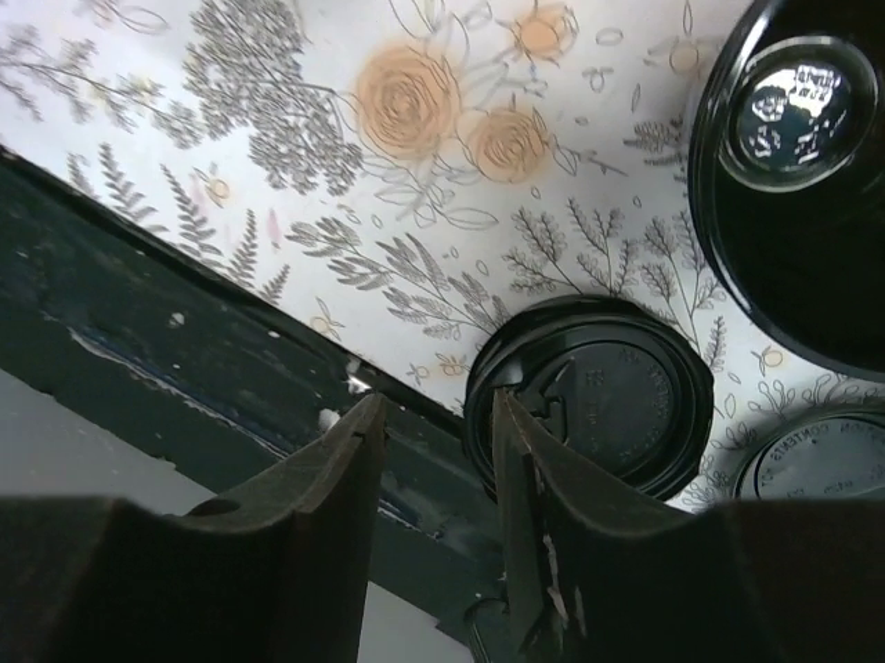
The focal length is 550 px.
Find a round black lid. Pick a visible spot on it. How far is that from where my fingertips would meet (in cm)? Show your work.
Where the fingertips would meet: pixel (437, 407), depth ~ 14.9 cm
Round black lid: pixel (618, 387), depth ~ 20.8 cm
Forward = object depth - fingertip depth = 20.8 - 14.9 = 5.9 cm
Right of the fingertips ~ 6.9 cm
Down from the fingertips ~ 0.0 cm
Total distance = sqrt(forward**2 + right**2 + down**2) = sqrt(5.9**2 + 6.9**2 + 0.0**2) = 9.1 cm
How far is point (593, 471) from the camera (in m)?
0.09
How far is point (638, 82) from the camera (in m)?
0.18
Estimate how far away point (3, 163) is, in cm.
25.6
